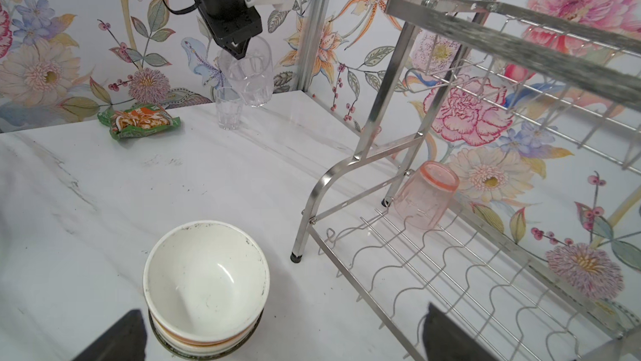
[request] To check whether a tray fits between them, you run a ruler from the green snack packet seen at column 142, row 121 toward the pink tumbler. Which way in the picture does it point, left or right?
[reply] Right
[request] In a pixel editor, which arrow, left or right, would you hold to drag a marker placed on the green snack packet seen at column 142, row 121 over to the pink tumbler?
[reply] Right
